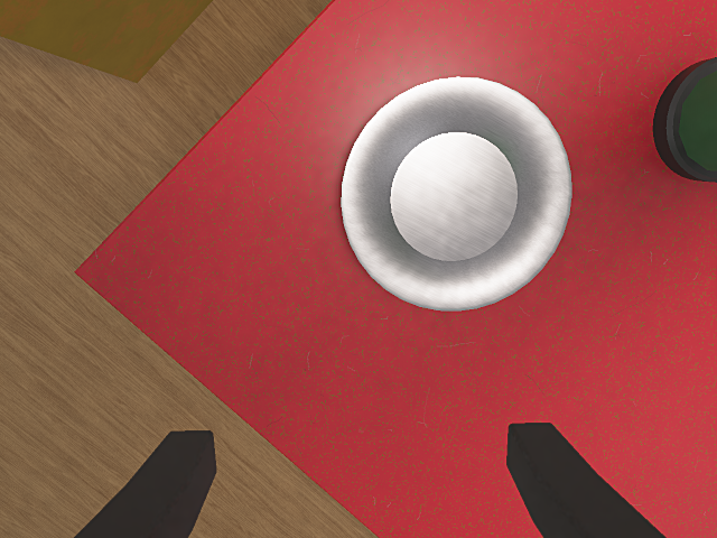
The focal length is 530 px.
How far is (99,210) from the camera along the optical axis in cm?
128.2

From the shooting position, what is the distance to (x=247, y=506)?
147.1 cm

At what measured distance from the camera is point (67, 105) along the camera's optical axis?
1.23m

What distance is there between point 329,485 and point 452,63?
1.160 feet

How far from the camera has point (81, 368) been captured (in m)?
1.36

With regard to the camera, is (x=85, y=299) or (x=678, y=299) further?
(x=85, y=299)

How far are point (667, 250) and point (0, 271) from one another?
4.665 ft

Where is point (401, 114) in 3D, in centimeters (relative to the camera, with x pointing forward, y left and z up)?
(38.1, -3.1, 11.0)

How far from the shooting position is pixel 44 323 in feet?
4.38

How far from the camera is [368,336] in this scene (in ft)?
1.41

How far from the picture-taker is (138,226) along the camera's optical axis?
40.3cm

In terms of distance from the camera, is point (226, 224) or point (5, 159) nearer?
point (226, 224)

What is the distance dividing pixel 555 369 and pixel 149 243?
339mm

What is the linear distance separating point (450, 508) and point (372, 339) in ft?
0.56

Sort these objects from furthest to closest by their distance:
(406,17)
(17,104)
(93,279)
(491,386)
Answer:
1. (17,104)
2. (491,386)
3. (93,279)
4. (406,17)

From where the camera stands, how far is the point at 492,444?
17.92 inches

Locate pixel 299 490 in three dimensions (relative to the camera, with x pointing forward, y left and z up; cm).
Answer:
(146.8, 16.2, -60.8)
